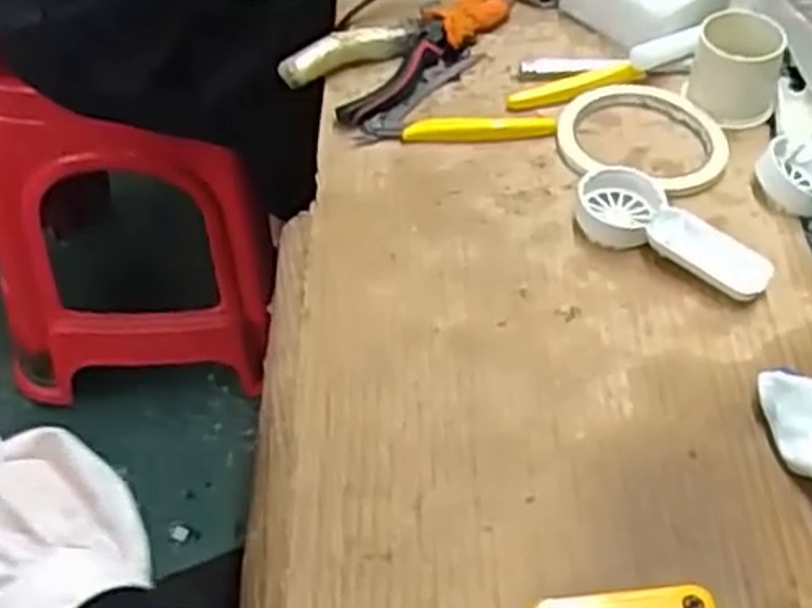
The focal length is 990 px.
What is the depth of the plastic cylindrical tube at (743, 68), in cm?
59.3
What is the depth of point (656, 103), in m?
0.577
